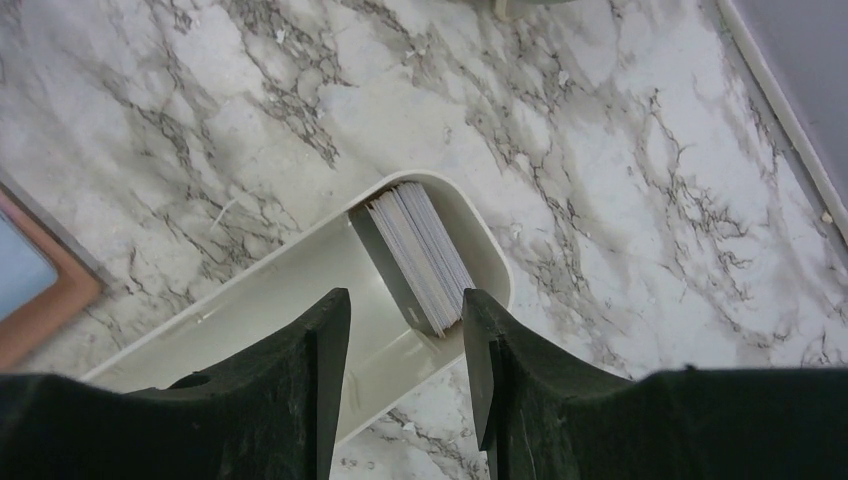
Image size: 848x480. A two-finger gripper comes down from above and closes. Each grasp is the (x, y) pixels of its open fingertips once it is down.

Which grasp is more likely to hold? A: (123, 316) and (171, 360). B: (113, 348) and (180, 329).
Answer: A

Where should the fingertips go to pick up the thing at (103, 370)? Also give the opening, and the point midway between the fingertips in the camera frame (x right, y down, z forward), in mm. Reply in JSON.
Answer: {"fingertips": [[117, 330], [147, 366]], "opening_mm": 29, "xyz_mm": [-181, 65, 264]}

